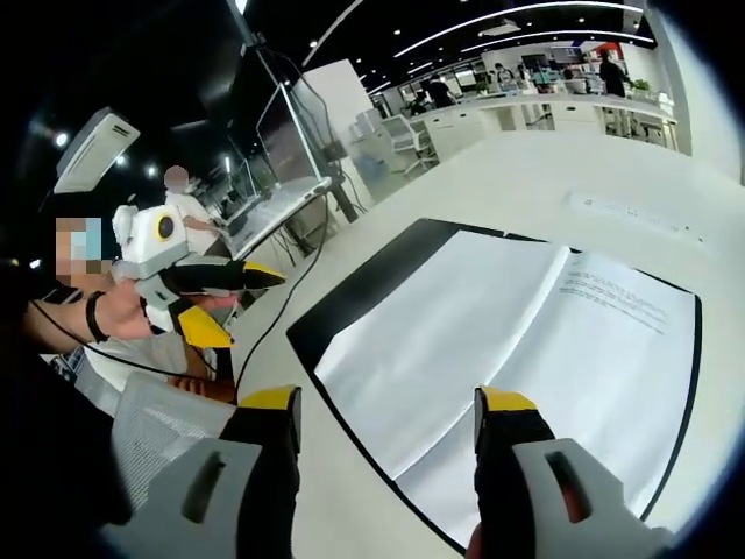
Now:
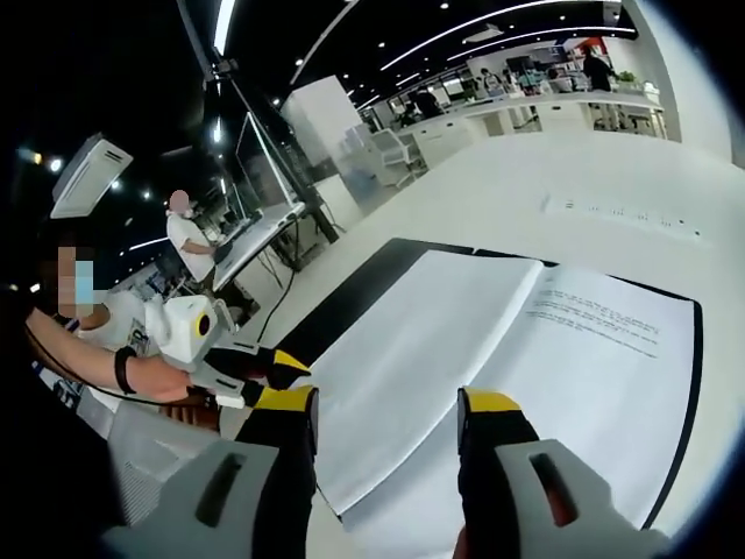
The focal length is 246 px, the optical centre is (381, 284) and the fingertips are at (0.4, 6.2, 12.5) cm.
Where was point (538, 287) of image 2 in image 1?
[566, 269]
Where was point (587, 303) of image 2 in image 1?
[609, 284]
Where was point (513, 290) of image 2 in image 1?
[544, 272]
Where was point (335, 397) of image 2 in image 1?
[369, 371]
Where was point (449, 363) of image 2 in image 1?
[486, 336]
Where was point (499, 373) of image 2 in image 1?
[534, 344]
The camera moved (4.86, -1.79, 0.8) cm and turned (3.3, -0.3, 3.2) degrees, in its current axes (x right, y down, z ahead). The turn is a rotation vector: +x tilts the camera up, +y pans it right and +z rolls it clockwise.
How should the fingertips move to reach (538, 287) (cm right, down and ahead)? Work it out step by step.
In image 1: (566, 269)
Lens distortion: too large to triangulate
Depth by eye ~ 20.1 cm
Right of the camera ~ 15.0 cm
Down from the camera ~ 0.2 cm
From the fingertips = (right, down, depth) - fingertips = (15.0, 0.2, 20.1) - (0.4, 6.2, 12.5) = (14.6, -6.0, 7.6) cm
Between the fingers? no
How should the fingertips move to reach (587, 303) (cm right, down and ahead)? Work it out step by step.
In image 1: (609, 284)
Lens distortion: too large to triangulate
Depth by eye ~ 15.6 cm
Right of the camera ~ 17.6 cm
Down from the camera ~ 1.6 cm
From the fingertips = (right, down, depth) - fingertips = (17.6, 1.6, 15.6) - (0.4, 6.2, 12.5) = (17.2, -4.6, 3.1) cm
Between the fingers? no
